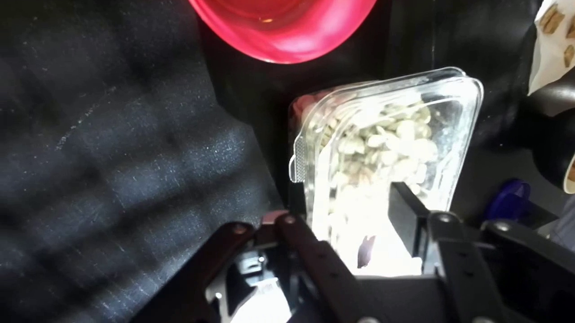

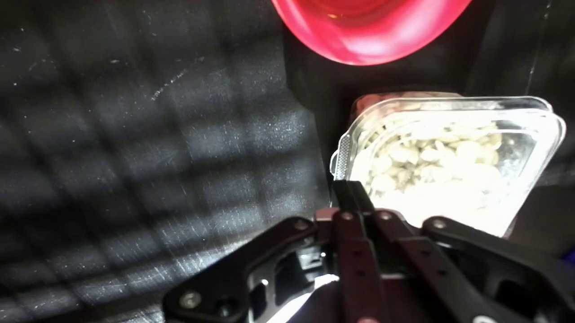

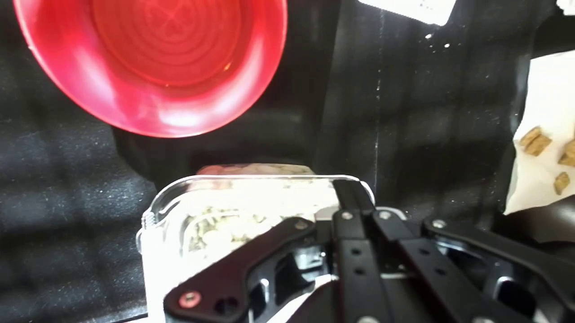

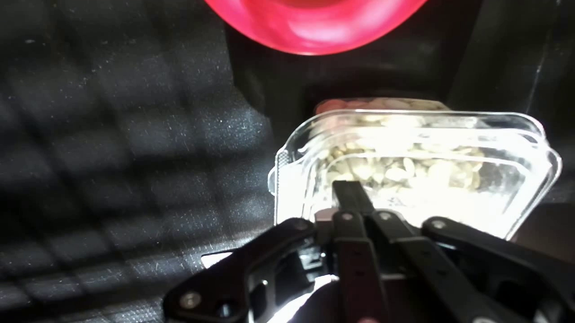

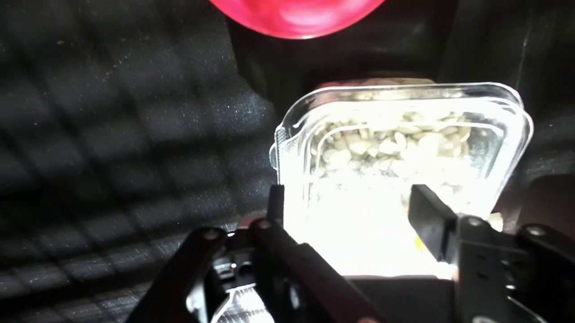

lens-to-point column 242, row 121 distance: 25.4 centimeters
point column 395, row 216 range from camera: 24.7 centimeters
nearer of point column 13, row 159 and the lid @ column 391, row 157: The lid @ column 391, row 157
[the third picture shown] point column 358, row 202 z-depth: 14.3 centimeters
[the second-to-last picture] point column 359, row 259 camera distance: 9.4 centimeters
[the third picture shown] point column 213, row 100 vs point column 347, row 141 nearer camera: Point column 213, row 100
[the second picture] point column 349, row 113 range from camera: 26.1 centimeters
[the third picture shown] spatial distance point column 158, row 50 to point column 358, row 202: 15.2 centimeters
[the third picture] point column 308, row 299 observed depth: 8.9 centimeters
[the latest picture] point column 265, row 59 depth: 22.6 centimeters
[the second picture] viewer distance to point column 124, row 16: 20.2 centimeters
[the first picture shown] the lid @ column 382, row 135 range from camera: 24.0 centimeters
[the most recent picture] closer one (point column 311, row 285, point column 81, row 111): Point column 311, row 285
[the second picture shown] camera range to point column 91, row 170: 25.7 centimeters
